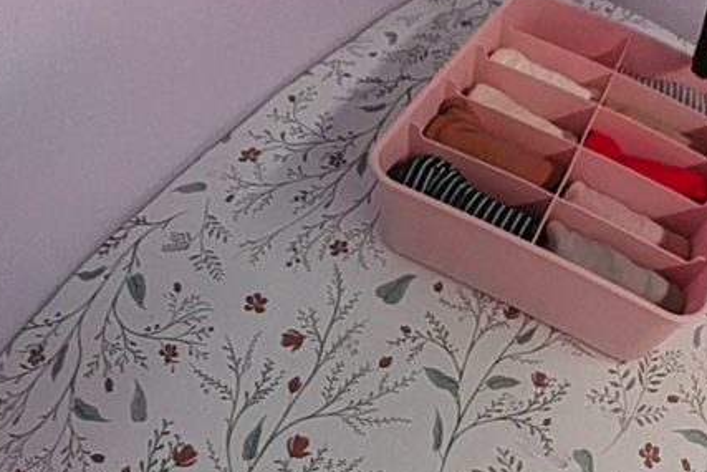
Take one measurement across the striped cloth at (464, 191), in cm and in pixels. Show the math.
True size ≈ 9.7 cm
Edge pixels: (404, 163), (536, 224)
Size in pixels = sqrt((536 - 404)^2 + (224 - 163)^2) = 145 px
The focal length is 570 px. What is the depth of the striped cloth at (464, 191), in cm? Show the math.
Depth = focal length * true size / size in pixels = 570 * 9.7 / 145 = 38.1 cm
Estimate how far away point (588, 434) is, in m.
0.360
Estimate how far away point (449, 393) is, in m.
0.366
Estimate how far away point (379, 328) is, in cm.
38.4
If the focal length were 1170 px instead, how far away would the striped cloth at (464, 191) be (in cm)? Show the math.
Depth = focal length * true size / size in pixels = 1170 * 9.7 / 145 = 78.3 cm
